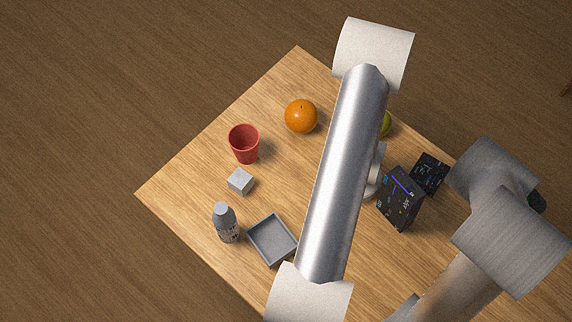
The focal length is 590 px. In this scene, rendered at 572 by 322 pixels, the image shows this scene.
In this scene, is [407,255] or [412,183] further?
[407,255]

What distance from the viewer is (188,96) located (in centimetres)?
260.9

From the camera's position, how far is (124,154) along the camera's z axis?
8.181ft

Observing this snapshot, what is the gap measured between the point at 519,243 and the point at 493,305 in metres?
0.587

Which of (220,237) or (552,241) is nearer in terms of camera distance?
(552,241)

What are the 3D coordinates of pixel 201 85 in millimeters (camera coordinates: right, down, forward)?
(-376, -333, 2632)

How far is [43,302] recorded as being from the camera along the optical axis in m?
2.229

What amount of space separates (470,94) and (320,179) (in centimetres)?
192.4

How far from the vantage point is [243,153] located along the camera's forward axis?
1351mm

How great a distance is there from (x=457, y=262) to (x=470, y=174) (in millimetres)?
166

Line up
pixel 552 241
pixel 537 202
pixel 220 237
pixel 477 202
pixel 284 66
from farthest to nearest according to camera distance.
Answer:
pixel 284 66
pixel 220 237
pixel 537 202
pixel 477 202
pixel 552 241

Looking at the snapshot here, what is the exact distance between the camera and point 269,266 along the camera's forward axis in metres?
1.292

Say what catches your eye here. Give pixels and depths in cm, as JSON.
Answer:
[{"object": "box", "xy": [429, 173], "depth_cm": 138.0}, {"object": "tray", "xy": [272, 239], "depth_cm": 134.3}, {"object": "bottle", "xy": [225, 223], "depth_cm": 123.8}]

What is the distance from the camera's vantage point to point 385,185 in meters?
1.244

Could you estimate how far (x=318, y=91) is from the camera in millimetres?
1515

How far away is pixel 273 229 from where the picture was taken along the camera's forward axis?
135.3cm

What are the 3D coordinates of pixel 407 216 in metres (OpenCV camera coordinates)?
(0.255, 0.116, 1.242)

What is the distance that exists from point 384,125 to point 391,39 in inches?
22.34
